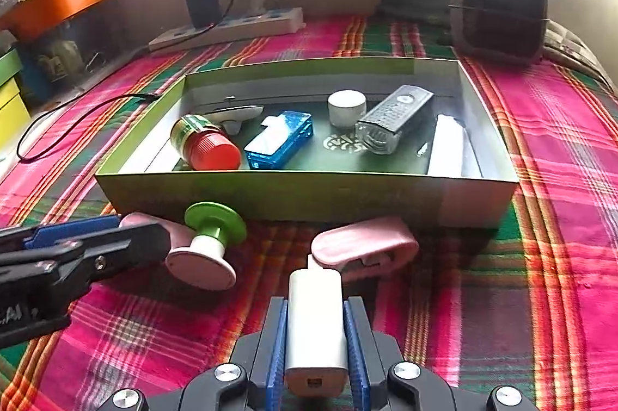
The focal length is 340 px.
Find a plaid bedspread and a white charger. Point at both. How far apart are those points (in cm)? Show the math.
Plaid bedspread: pixel (569, 328), depth: about 11.8 cm
White charger: pixel (315, 367), depth: about 9.4 cm
Difference across the image: about 12.1 cm
Depth difference = 11.8 - 9.4 = 2.4 cm
Straight-line distance = sqrt(difference across the image^2 + depth difference^2) = sqrt(12.1^2 + 2.4^2) = 12.3 cm
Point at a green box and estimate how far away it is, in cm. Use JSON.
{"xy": [352, 186], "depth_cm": 15.4}
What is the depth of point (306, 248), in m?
0.169
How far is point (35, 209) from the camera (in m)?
0.232
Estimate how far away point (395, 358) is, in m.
0.084
